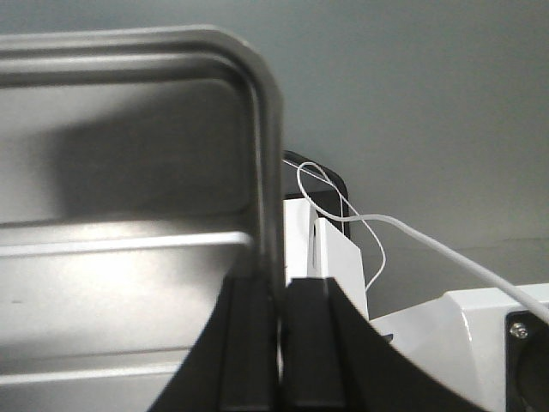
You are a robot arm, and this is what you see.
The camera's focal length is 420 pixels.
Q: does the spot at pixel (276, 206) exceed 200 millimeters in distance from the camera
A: no
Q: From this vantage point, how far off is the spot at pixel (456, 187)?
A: 985 millimeters
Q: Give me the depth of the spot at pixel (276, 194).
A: 126 millimeters
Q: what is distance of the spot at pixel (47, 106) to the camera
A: 130 millimeters
